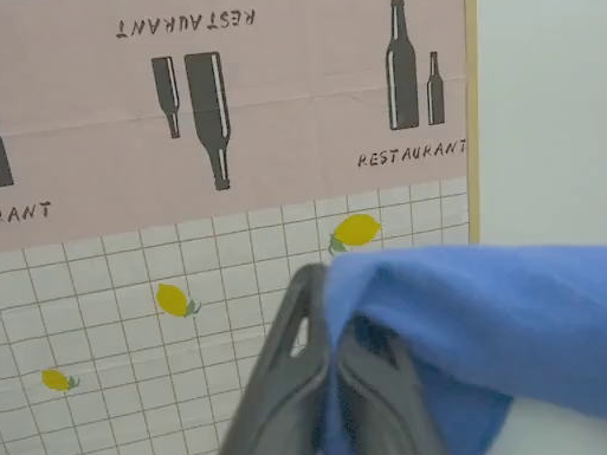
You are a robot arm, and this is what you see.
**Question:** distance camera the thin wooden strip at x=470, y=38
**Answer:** Around 82.9 cm

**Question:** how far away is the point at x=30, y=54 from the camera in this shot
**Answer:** Around 70.1 cm

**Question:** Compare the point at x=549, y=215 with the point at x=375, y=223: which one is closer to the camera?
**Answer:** The point at x=375, y=223

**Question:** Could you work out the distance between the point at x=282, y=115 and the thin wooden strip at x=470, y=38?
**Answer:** Around 29.2 cm

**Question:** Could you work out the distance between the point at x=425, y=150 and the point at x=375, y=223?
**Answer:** Around 13.0 cm

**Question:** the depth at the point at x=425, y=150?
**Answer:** Around 86.0 cm

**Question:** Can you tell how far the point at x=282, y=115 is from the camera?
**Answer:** Around 79.7 cm

